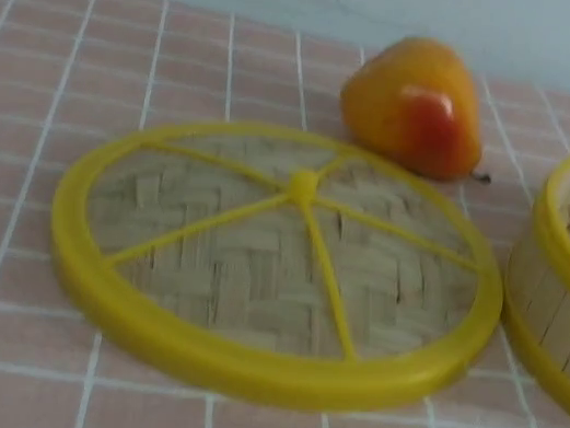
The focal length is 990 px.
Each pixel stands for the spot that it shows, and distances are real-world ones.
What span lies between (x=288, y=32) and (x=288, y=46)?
2.4 cm

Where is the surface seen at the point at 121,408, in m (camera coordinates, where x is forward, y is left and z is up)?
(0.388, 0.064, -0.076)

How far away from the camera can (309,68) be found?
0.70 m

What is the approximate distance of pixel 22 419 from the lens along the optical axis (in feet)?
1.22

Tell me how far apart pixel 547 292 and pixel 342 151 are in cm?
15.8

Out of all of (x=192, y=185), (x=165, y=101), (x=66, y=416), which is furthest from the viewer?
(x=165, y=101)

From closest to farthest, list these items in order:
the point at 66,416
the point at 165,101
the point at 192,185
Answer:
the point at 66,416 < the point at 192,185 < the point at 165,101

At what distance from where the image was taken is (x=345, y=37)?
768 mm

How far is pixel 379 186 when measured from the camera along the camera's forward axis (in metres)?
0.53

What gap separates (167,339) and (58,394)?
4.7cm

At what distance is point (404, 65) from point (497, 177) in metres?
0.10

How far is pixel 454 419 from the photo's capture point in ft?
1.38

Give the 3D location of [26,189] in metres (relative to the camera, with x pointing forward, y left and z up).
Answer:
(0.500, 0.127, 0.011)

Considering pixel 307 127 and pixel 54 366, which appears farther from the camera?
pixel 307 127

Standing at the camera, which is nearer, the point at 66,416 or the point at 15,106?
the point at 66,416

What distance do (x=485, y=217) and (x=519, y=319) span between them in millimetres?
119

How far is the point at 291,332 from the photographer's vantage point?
1.372 feet

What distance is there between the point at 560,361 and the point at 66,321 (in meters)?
0.22

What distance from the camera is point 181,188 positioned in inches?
18.92

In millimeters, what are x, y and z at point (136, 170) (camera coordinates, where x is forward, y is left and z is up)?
(491, 72, 21)

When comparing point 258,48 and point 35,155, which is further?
point 258,48

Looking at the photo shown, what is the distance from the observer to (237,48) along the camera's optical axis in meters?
0.70

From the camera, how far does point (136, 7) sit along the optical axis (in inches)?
28.34
